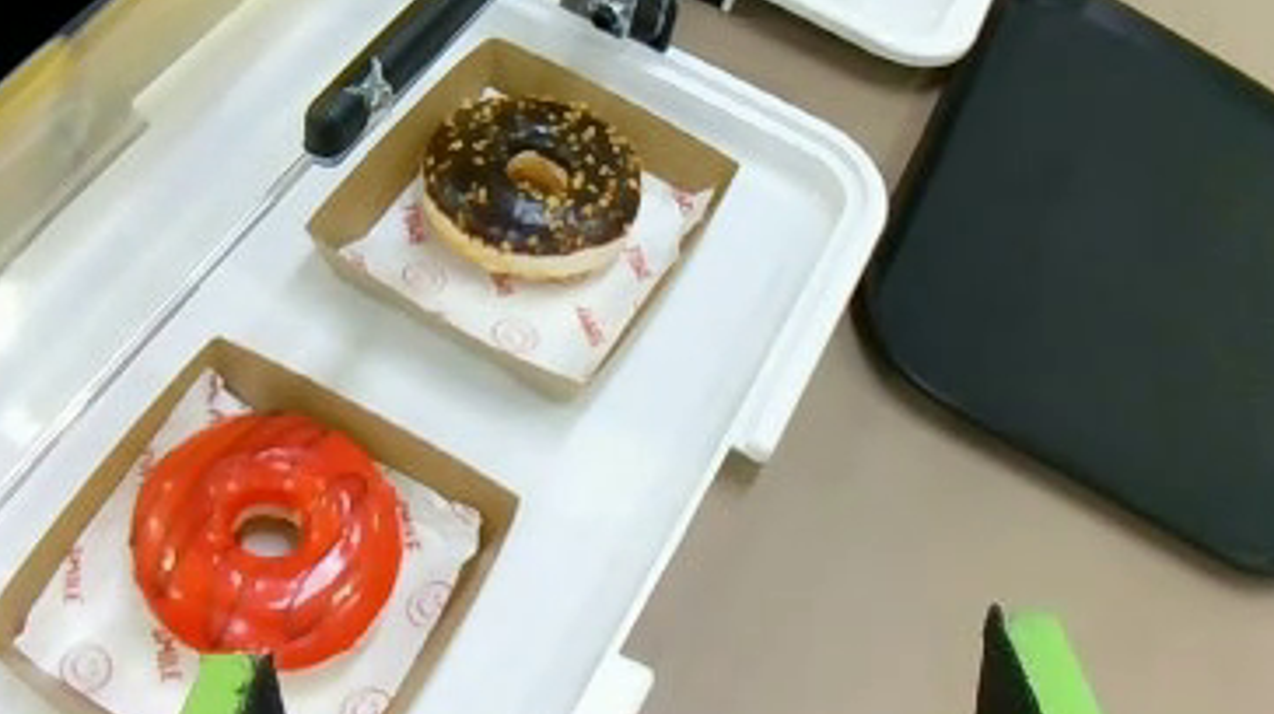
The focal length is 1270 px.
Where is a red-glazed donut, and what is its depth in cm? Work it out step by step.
Position in the image: (306, 603)
Edge pixels: (138, 506), (397, 568)
Size in the image = √((397 − 138)² + (568 − 506)²) = 266 px
Real size ≈ 8.9 cm
Distance = focal length × real size / size in the image = 1270 × 8.9 / 266 = 42.5 cm
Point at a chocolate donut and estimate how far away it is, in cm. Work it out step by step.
Position in the image: (530, 183)
Edge pixels: (426, 179), (639, 196)
Size in the image = √((639 − 426)² + (196 − 179)²) = 214 px
Real size ≈ 8.9 cm
Distance = focal length × real size / size in the image = 1270 × 8.9 / 214 = 52.8 cm
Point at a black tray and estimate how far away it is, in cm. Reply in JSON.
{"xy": [1114, 271], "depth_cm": 59.0}
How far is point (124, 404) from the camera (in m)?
0.46
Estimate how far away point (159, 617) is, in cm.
39.0
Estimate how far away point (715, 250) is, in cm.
55.1
